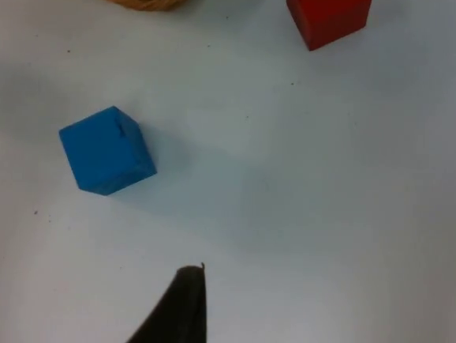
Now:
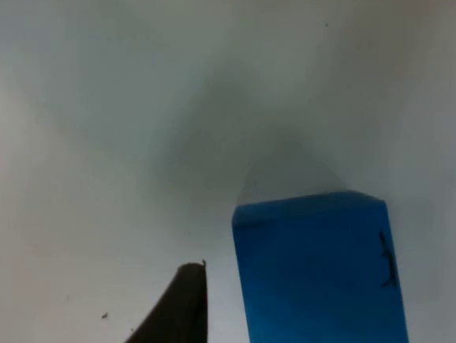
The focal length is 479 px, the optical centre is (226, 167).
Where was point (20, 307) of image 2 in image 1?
out of view
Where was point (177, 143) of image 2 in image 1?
[56, 121]
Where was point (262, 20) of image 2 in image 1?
[84, 58]
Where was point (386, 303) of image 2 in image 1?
[122, 141]
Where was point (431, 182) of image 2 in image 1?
[172, 106]
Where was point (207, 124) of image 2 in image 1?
[68, 109]
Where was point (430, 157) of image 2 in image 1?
[168, 96]
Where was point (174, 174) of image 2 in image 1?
[57, 135]
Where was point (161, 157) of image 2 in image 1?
[50, 129]
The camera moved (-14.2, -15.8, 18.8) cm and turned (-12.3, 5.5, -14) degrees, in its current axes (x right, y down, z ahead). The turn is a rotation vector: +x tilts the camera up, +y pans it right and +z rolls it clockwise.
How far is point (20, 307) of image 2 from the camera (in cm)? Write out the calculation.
Match in image 1: out of view, so can't triangulate
Depth ≈ 20.2 cm
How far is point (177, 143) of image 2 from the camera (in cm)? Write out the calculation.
Match in image 1: (56, 121)
Lens distortion: small
With the camera's turn undone = (56, 121) rotated by (12.3, -5.5, 14) degrees = (22, -41)
Shift in y = -41 - 143 = -184 px
Pixels from centre = -41 - 167 = -208 px
Depth = (focal length * move down - pixels from centre * move ahead) / shift = (479 * (-15.8) - (-208) * 18.8) / (-184) = (-7568.2 - (-3910.4)) / (-184) = -3657.8 / (-184) = 19.9 cm
